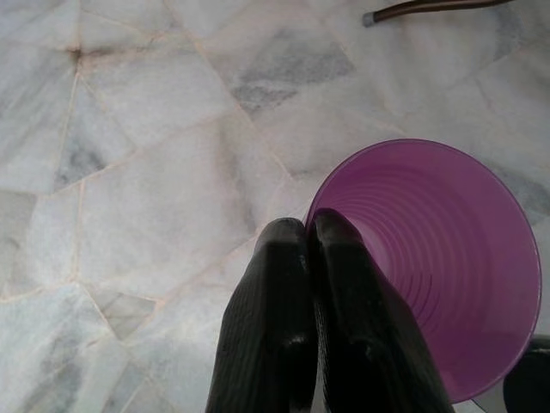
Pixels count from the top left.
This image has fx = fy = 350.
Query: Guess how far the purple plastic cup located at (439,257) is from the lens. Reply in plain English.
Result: The camera sees the purple plastic cup located at (439,257) at a depth of 5.1 in.
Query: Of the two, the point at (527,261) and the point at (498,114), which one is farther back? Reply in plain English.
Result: Of the point at (527,261) and the point at (498,114), the more remote from the camera is the point at (498,114).
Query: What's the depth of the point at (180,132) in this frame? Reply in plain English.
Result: From the look of it, the point at (180,132) is 29.1 in from the camera.
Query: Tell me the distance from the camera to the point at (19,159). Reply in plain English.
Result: In camera coordinates, the point at (19,159) has a depth of 29.3 in.
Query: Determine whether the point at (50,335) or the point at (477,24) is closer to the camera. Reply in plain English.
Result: Of the point at (50,335) and the point at (477,24), the shallower in depth is the point at (50,335).
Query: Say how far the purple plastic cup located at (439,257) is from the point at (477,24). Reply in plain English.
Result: As the crow flies, the purple plastic cup located at (439,257) to the point at (477,24) is 35.5 in.
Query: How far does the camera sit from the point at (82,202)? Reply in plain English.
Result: In camera coordinates, the point at (82,202) has a depth of 28.4 in.
